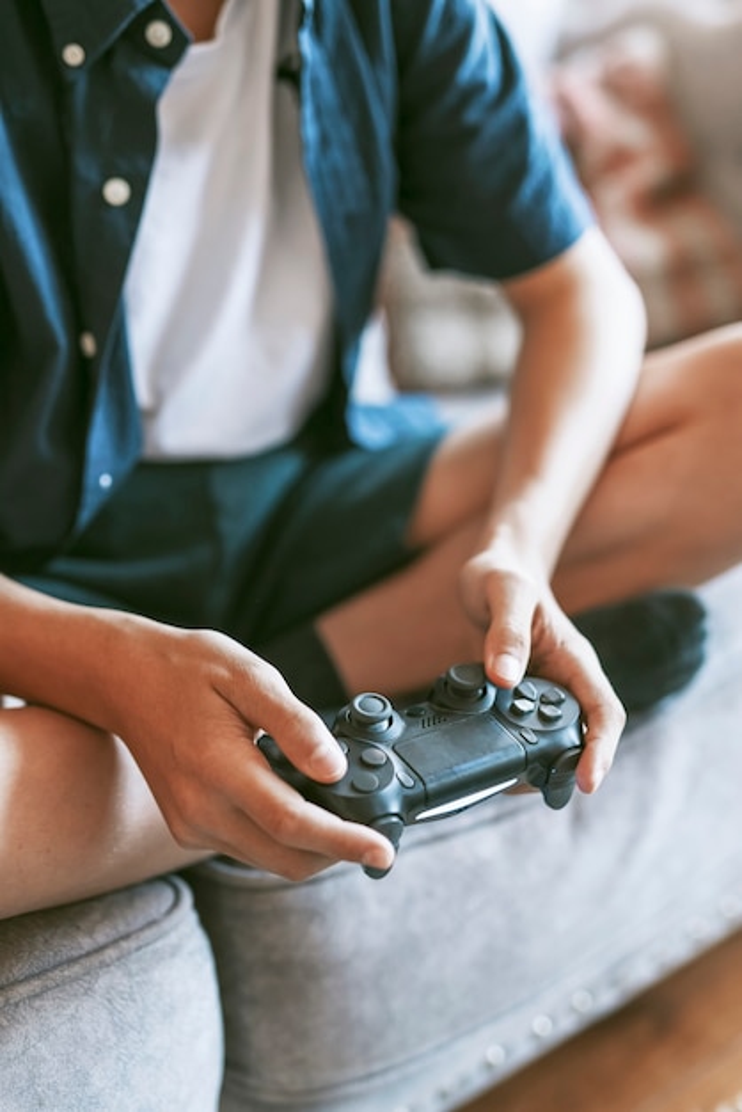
Relative to the camera, point 6,617 sits at a depth of 1011 millimeters.
In this image, the depth of the controller touchpad at 462,754 is roughly 894 millimeters.
Weighing point 515,945 against the black game controller at 446,750 for camera distance, the nearer is the black game controller at 446,750.
From the lens, point 139,835 is about 981 millimeters away.
The estimated distance from the controller touchpad at 462,754 to the black game controller at 446,750 is 8 millimeters.
From the lens, point 128,921 is about 980 millimeters away.
